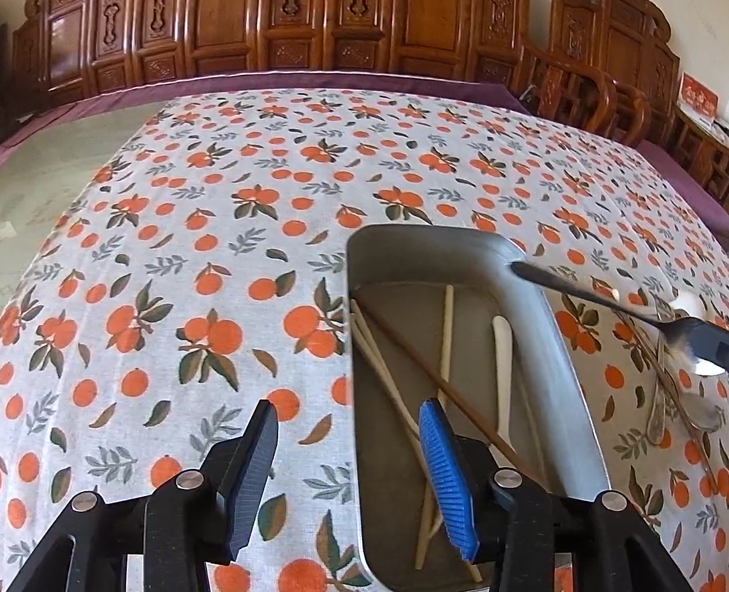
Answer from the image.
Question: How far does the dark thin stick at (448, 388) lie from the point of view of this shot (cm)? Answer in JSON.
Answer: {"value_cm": 21.5}

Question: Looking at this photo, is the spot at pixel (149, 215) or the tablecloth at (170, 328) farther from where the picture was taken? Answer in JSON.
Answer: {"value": "spot at pixel (149, 215)"}

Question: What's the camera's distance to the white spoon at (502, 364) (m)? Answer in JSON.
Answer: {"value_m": 0.230}

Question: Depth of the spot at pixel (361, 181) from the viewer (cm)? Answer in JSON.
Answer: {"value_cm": 37.6}

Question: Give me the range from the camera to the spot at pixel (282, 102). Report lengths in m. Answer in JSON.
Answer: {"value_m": 0.529}

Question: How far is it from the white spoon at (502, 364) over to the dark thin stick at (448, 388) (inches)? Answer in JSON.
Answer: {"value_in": 1.8}

